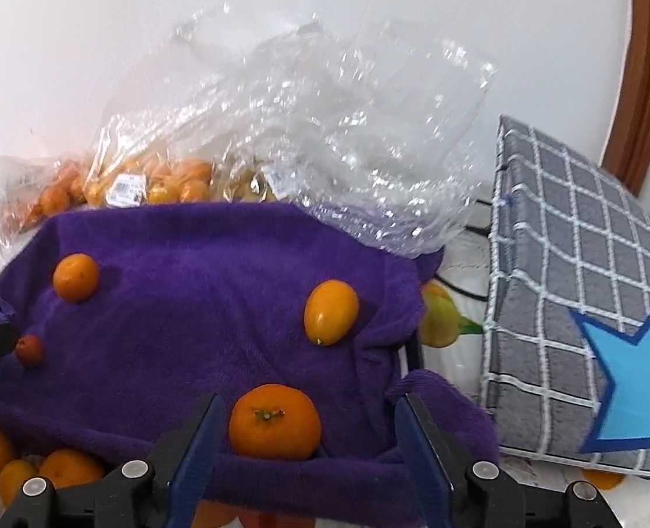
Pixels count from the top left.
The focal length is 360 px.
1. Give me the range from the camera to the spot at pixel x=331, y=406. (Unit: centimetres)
18.1 centimetres from the camera.
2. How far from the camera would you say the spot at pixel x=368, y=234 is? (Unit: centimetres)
The spot at pixel x=368, y=234 sits about 25.1 centimetres away.
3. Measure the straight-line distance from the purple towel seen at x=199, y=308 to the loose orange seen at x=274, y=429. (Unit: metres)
About 0.124 metres, straight-line.
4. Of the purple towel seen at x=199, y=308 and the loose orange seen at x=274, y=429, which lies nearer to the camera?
The loose orange, by the look of it.
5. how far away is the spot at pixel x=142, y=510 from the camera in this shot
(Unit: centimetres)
5.5 centimetres, roughly.
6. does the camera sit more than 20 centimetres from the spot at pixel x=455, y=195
yes
